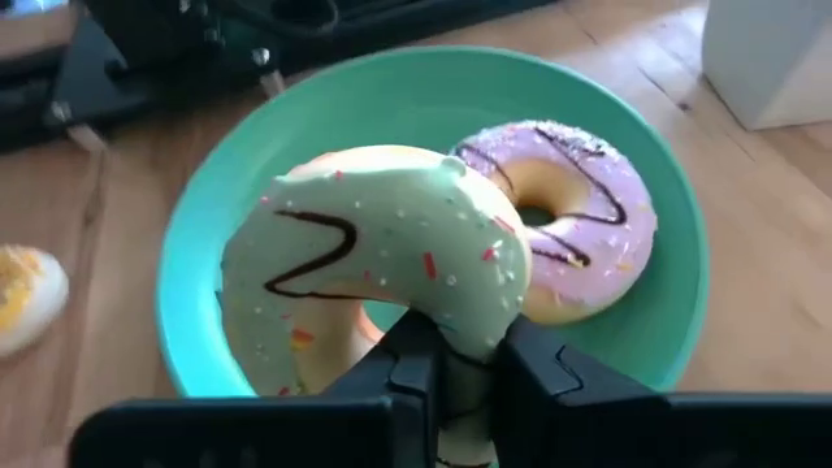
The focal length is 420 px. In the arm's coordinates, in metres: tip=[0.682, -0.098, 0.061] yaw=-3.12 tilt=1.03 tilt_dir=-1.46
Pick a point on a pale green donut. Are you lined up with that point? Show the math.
Pale green donut: pixel (377, 255)
Spot straight below the gripper: (463, 306)
Error right in the image ≈ -0.014 m
Error up in the image ≈ -0.007 m (measured parallel to the ground, though from here the point appears above the landing spot)
Image right, in the arm's axes = (cos(yaw), sin(yaw)) = (cos(-3.12), sin(-3.12)) = (-1.000, -0.022)
Image up, in the arm's axes = (-sin(yaw), cos(yaw)) = (0.022, -1.000)
Move = error right × image right + error up × image up = -0.014 × (-1.000, -0.022) + (-0.007) × (0.022, -1.000) = (0.014, 0.007) m
Goal = tip + move = (0.682, -0.098) + (0.014, 0.007) = (0.696, -0.091) m
Distance to move = √(0.014² + 0.007²) = 0.016 m
Lined up (within 0.02 m)? 0.016 < 0.02, so yes
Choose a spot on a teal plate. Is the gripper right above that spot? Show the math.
Teal plate: pixel (624, 338)
Spot straight below the gripper: (463, 306)
Error right in the image ≈ 0.049 m
Error up in the image ≈ 0.003 m
Image right, in the arm's axes = (cos(yaw), sin(yaw)) = (cos(-3.12), sin(-3.12)) = (-1.000, -0.022)
Image up, in the arm's axes = (-sin(yaw), cos(yaw)) = (0.022, -1.000)
Move = error right × image right + error up × image up = 0.049 × (-1.000, -0.022) + 0.003 × (0.022, -1.000) = (-0.049, -0.004) m
Goal = tip + move = (0.682, -0.098) + (-0.049, -0.004) = (0.633, -0.102) m
Distance to move = √((-0.049)² + (-0.004)²) = 0.049 m
Lined up (within 0.02 m)? 0.049 ≥ 0.02, so no
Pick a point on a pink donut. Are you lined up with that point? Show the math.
Pink donut: pixel (573, 247)
Spot straight below the gripper: (463, 306)
Error right in the image ≈ 0.036 m
Error up in the image ≈ 0.028 m
Image right, in the arm's axes = (cos(yaw), sin(yaw)) = (cos(-3.12), sin(-3.12)) = (-1.000, -0.022)
Image up, in the arm's axes = (-sin(yaw), cos(yaw)) = (0.022, -1.000)
Move = error right × image right + error up × image up = 0.036 × (-1.000, -0.022) + 0.028 × (0.022, -1.000) = (-0.035, -0.029) m
Goal = tip + move = (0.682, -0.098) + (-0.035, -0.029) = (0.647, -0.127) m
Distance to move = √((-0.035)² + (-0.029)²) = 0.045 m
Lined up (within 0.02 m)? 0.045 ≥ 0.02, so no
